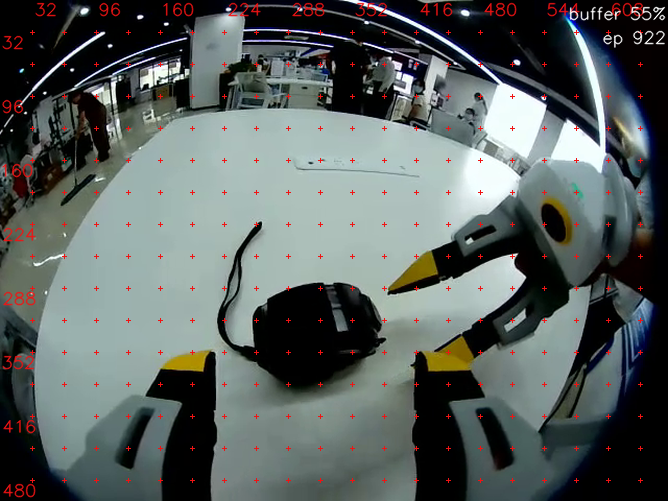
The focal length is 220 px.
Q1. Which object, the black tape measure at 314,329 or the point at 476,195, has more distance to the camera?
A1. point at 476,195

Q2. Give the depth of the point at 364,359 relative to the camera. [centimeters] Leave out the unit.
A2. 18.0

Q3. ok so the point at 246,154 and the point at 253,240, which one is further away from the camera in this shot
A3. point at 246,154

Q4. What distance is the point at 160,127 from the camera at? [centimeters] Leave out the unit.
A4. 283.0

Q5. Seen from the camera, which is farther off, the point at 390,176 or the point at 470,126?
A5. point at 470,126

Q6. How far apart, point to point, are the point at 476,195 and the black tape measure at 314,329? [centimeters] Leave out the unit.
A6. 61.1

